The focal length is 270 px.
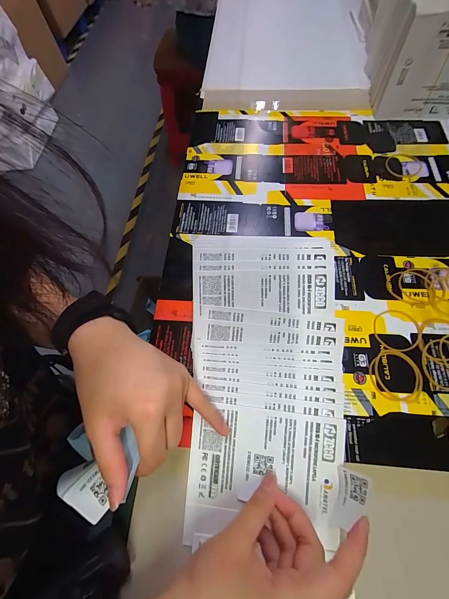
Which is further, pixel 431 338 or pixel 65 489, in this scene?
pixel 431 338

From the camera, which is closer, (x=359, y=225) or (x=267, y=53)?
(x=359, y=225)

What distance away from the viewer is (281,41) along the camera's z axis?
934 mm

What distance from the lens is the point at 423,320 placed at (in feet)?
0.927

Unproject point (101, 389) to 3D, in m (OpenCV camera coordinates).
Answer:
(-0.080, 0.058, 0.176)

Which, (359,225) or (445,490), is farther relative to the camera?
(359,225)

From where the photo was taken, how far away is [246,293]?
0.771 ft

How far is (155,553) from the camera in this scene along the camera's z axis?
0.216m

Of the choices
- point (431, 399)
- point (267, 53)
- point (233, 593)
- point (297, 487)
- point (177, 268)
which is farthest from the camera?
point (267, 53)

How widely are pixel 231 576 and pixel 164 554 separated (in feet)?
0.287

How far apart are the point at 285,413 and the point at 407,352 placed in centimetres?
14.8

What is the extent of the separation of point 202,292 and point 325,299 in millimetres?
105

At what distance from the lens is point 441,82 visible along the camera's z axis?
0.378 meters

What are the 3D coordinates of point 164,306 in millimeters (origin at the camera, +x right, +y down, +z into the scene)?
(-69, 8, 310)

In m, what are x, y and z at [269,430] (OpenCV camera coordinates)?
(0.037, 0.106, 0.220)

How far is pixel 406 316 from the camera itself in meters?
0.286

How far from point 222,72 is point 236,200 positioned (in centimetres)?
112.3

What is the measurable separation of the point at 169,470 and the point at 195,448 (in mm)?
42

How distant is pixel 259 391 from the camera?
22.5 centimetres

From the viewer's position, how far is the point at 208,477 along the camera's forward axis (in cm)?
22.3

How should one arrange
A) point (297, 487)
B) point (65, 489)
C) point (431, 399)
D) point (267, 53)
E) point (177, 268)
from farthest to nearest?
point (267, 53) > point (177, 268) > point (431, 399) > point (297, 487) > point (65, 489)

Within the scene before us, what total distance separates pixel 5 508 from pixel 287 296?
0.892 ft

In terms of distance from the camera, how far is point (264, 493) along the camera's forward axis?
7.95 inches
